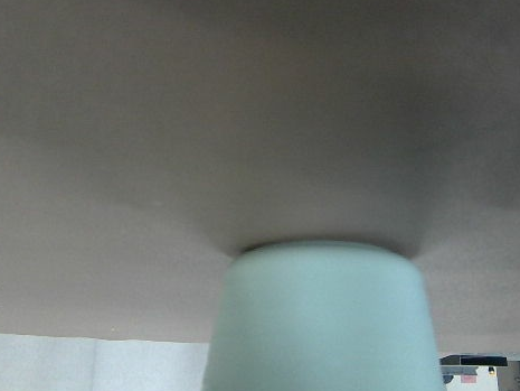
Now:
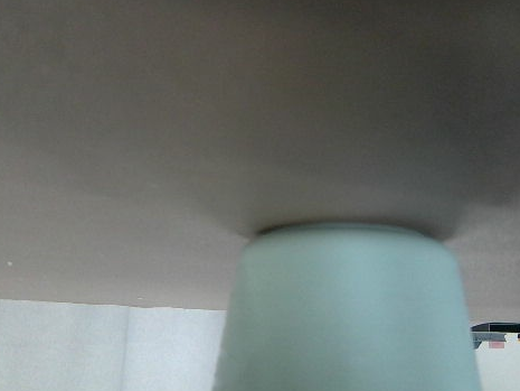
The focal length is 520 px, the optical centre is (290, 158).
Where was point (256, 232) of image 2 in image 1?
[240, 250]
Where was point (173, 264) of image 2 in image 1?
[156, 287]
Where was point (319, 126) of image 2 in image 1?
[305, 148]
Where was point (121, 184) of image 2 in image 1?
[125, 201]
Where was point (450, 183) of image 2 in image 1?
[413, 200]
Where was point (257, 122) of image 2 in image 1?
[255, 145]
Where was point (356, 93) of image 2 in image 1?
[336, 121]
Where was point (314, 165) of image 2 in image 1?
[299, 183]
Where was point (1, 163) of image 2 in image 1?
[22, 180]
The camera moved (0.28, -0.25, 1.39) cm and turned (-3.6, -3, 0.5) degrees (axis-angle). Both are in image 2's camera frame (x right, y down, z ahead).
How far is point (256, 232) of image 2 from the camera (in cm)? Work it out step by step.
Match in image 1: (240, 250)
Lens distortion: small
Without the rotation = (240, 250) rotated by (3.6, 3, -0.5) degrees = (268, 217)
Shift in y = 217 - 232 = -15 px
Pixels from centre = 217 - 158 = 59 px
Depth = (focal length × move down - pixels from centre × move ahead) / shift = (520 × (-0.25) - 59 × 1.39) / (-15) = (-130 - 82.01) / (-15) = -212.01 / (-15) = 14.1 cm
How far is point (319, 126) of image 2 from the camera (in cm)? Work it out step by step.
Match in image 1: (305, 148)
Lens distortion: small
Without the rotation = (305, 148) rotated by (3.6, 3, -0.5) degrees = (332, 115)
Shift in x = 332 - 319 = 13 px
Pixels from centre = 332 - 290 = 42 px
Depth = (focal length × move right - pixels from centre × move ahead) / shift = (520 × 0.28 - 42 × 1.39) / 13 = (145.6 - 58.38) / 13 = 87.22 / 13 = 6.7 cm
